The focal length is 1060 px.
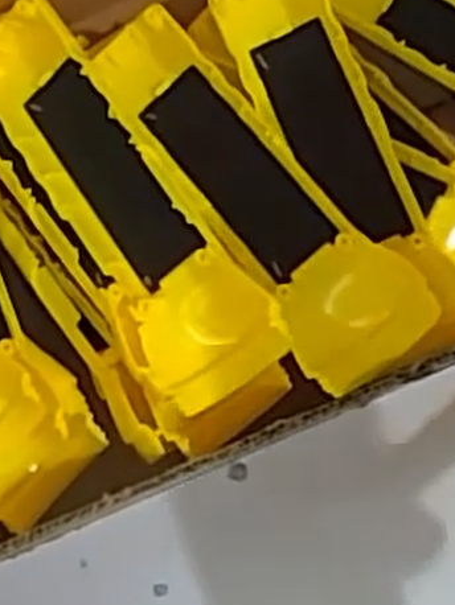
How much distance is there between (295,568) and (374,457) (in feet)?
0.17

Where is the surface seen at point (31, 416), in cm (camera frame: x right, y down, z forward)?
(-7.1, 4.1, 38.0)

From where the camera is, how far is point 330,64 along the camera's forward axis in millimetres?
421

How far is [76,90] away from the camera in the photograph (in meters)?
0.40

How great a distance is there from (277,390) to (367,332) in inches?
1.84

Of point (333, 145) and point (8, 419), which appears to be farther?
point (333, 145)

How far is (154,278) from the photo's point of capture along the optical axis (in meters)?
0.39

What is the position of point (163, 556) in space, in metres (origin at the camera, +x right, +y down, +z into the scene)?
(-0.024, 0.094, 0.394)

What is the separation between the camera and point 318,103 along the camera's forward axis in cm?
42.2

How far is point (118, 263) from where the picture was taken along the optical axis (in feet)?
1.28

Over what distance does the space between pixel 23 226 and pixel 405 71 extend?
0.17 metres

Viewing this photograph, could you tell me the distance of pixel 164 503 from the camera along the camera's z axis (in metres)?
0.40

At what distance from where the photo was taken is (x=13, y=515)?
1.308ft

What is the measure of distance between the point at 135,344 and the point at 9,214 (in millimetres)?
78

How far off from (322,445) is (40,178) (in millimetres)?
147

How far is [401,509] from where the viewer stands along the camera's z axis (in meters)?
0.40

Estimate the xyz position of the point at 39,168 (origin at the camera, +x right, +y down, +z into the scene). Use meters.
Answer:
(-0.071, -0.051, 0.395)

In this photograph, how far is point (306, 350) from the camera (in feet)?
1.26

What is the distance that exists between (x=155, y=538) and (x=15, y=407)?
72 mm

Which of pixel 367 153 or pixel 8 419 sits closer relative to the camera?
pixel 8 419
